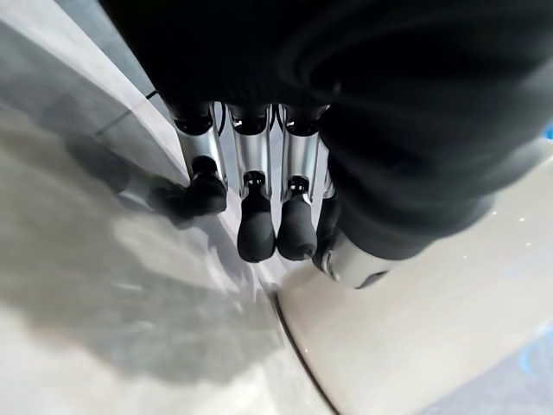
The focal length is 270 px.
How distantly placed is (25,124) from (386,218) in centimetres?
9.9

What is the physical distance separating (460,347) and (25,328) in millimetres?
162

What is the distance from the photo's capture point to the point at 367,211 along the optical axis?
0.240 ft

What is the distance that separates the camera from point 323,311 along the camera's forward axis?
15.1 centimetres

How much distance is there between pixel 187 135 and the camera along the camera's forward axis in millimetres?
108

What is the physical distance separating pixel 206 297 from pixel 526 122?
0.108 metres

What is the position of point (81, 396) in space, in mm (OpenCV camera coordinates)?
(-31, 26, 41)

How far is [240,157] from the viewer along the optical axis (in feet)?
0.450

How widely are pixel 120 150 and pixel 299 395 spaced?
0.140 metres

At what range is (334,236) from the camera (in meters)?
0.111

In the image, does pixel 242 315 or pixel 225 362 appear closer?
pixel 225 362

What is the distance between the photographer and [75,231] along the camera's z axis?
0.200 feet

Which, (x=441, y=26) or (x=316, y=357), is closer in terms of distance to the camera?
(x=441, y=26)

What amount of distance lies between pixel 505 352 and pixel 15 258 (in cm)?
20.8

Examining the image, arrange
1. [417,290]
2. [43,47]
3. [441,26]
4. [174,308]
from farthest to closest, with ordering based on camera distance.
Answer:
1. [417,290]
2. [43,47]
3. [174,308]
4. [441,26]

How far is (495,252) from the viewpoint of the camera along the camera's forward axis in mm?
149

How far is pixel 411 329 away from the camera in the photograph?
0.440 ft

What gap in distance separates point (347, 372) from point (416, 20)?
0.484 feet

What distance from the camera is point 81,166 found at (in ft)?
0.283

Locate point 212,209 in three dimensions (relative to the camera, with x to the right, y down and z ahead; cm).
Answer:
(-3.0, -0.7, 11.6)

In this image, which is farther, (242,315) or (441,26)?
(242,315)

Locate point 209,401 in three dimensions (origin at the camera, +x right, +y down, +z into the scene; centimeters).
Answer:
(-2.0, 4.9, 7.4)

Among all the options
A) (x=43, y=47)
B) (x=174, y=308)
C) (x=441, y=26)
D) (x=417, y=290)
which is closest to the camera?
(x=441, y=26)
